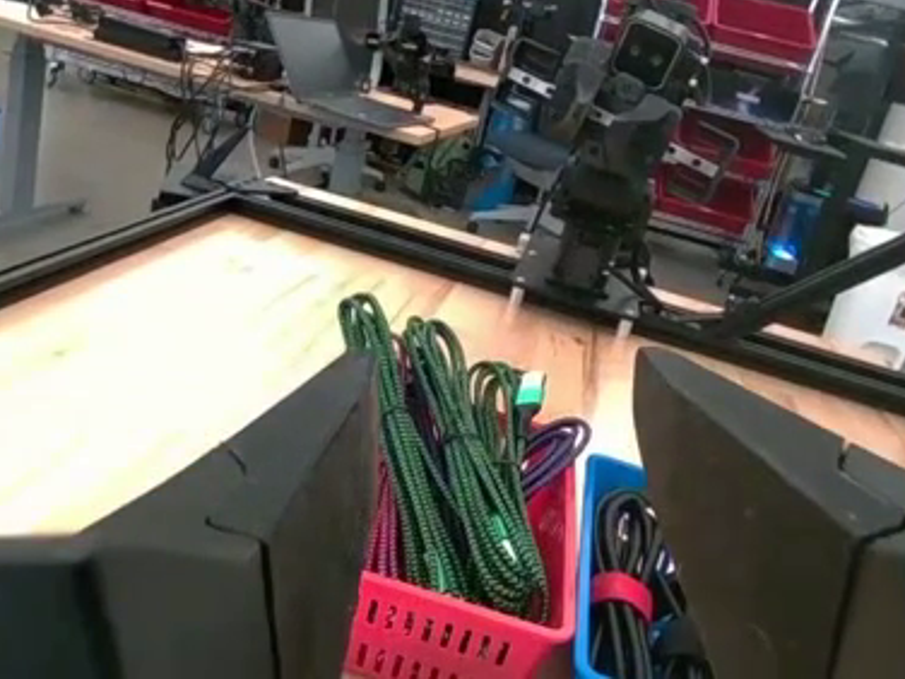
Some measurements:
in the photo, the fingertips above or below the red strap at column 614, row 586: above
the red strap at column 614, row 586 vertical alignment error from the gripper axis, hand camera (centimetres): down: 17.3
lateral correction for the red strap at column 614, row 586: right
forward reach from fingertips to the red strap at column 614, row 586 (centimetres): 14.7
